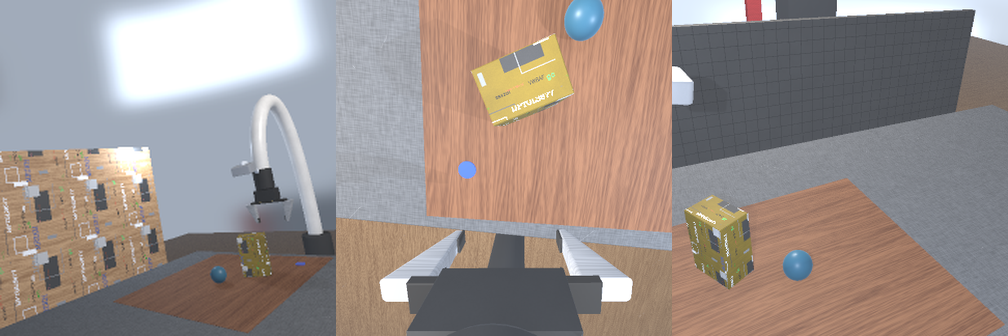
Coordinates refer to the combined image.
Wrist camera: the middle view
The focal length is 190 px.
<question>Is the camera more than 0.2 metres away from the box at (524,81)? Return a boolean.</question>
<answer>false</answer>
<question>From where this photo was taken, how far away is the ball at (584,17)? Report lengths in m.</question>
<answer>0.177 metres</answer>
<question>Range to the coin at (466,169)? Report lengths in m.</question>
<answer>0.262 metres</answer>
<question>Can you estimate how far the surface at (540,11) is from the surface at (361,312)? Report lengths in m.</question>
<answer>1.914 metres</answer>
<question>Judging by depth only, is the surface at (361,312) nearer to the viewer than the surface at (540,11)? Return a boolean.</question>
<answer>false</answer>
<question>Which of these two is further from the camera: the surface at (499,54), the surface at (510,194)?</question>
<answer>the surface at (510,194)</answer>
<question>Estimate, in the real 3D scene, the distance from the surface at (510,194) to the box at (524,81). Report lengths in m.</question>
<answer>0.161 metres</answer>
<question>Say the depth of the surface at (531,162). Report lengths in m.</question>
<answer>0.252 metres</answer>
